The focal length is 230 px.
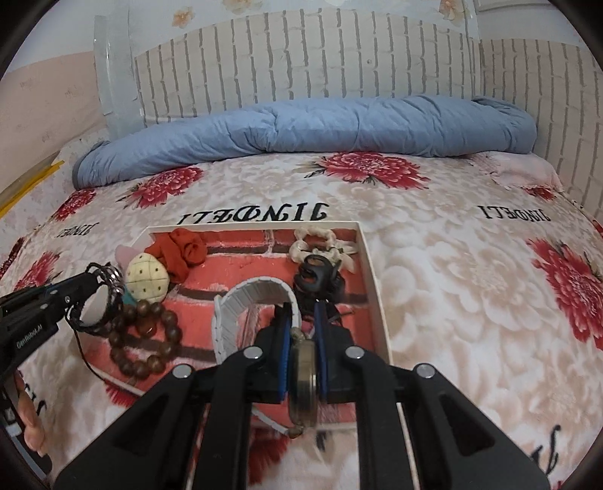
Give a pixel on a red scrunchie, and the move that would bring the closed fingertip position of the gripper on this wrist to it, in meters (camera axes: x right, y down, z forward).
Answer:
(181, 251), offset (-0.151, -0.031, 0.131)

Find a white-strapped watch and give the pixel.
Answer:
(256, 290)

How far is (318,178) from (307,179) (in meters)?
0.025

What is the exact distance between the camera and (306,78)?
855mm

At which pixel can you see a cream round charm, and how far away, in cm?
(147,277), 22.0 cm

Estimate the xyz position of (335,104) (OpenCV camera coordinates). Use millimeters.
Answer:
(111, -481, 670)

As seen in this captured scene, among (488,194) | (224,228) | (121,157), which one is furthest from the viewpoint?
(121,157)

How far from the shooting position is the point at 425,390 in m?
0.053

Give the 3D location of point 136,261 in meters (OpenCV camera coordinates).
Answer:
(-0.197, 0.017, 0.225)

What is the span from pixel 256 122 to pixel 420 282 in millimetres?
639

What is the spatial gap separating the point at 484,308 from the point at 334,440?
0.212 meters

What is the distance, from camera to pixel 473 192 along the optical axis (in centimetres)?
42.5

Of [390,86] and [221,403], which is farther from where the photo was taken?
[390,86]

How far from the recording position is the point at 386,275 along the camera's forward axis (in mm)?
258

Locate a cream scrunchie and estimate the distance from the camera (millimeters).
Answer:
(320, 241), 301 millimeters

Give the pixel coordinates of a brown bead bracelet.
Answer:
[143, 339]

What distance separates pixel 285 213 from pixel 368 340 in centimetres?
25.5

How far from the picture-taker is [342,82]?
0.859 meters

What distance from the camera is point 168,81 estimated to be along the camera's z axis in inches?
31.87

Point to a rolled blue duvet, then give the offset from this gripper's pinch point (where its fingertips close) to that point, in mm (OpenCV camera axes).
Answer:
[302,124], offset (-1, -398, 491)

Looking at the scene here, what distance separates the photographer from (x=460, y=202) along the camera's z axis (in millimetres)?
388

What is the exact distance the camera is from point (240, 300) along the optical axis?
0.427 ft
